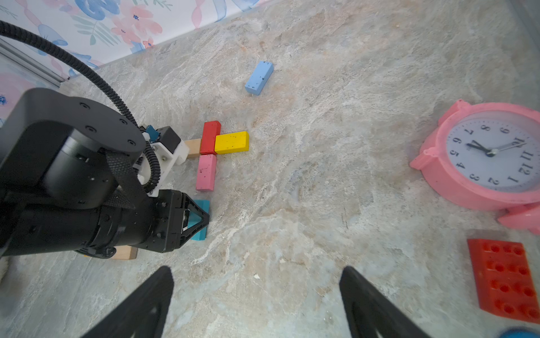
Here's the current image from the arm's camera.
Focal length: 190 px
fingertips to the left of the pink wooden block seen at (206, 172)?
Nope
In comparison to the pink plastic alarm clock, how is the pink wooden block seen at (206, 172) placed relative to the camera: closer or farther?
Farther
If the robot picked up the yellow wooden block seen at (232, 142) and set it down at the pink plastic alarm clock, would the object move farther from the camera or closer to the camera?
Closer
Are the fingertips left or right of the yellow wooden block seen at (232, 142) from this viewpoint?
Right
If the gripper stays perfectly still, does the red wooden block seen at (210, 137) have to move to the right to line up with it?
Yep
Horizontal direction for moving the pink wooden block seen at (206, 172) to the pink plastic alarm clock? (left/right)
Right
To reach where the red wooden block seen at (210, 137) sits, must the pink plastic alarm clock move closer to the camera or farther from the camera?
Farther
